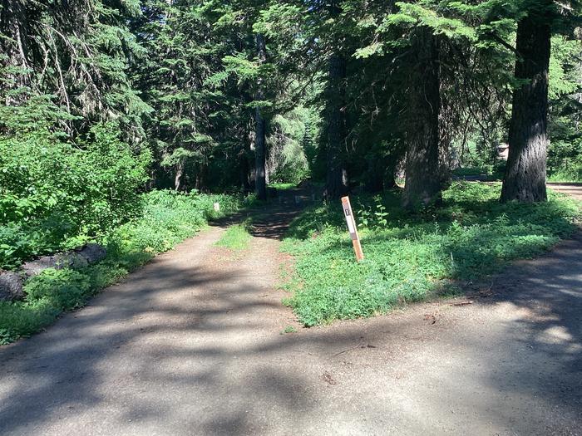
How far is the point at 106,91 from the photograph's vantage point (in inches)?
719

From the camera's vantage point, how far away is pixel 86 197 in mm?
11016

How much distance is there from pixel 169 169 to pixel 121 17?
476 inches

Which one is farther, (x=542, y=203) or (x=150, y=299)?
(x=542, y=203)

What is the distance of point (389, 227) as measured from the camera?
11352mm

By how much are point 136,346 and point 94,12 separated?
51.5ft

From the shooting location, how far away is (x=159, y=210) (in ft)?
54.5

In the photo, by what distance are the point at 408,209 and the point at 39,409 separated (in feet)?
33.3

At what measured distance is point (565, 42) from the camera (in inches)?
706

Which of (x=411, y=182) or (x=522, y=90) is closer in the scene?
(x=522, y=90)

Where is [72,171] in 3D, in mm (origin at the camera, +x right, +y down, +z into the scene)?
(-5145, -1098, 10445)

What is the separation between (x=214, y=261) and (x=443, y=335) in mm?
7263

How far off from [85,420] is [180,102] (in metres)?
27.1

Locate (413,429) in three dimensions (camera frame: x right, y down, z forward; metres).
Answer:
(0.92, 1.59, 3.32)

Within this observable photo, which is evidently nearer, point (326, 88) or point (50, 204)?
point (50, 204)

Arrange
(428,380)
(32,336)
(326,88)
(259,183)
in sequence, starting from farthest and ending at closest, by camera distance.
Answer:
(259,183), (326,88), (32,336), (428,380)

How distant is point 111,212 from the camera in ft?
39.7

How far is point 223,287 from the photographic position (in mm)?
8570

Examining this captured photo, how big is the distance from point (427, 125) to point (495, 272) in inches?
253

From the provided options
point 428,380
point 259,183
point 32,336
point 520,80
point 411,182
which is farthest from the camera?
point 259,183

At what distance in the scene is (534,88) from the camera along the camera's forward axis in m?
10.4

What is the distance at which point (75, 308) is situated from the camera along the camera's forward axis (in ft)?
23.6

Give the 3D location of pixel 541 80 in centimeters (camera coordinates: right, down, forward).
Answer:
(581, -320, 1027)
